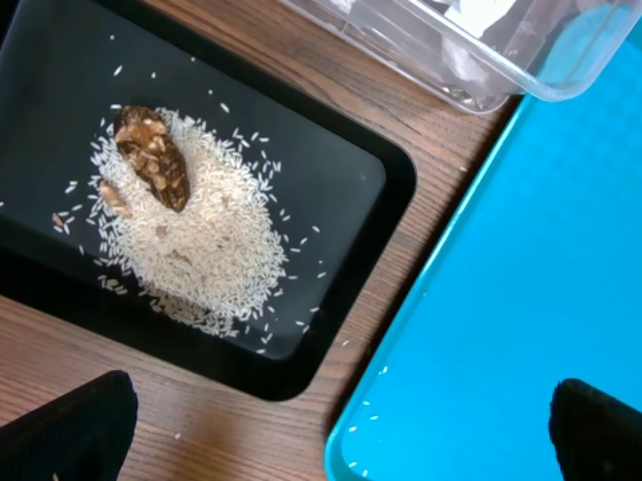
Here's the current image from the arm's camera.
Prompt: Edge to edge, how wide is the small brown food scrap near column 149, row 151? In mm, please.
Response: 27 mm

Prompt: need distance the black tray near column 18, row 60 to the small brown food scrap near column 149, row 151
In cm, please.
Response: 9.6 cm

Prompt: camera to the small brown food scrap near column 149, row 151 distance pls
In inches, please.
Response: 10.1 in

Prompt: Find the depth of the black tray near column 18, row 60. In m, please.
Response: 0.257 m

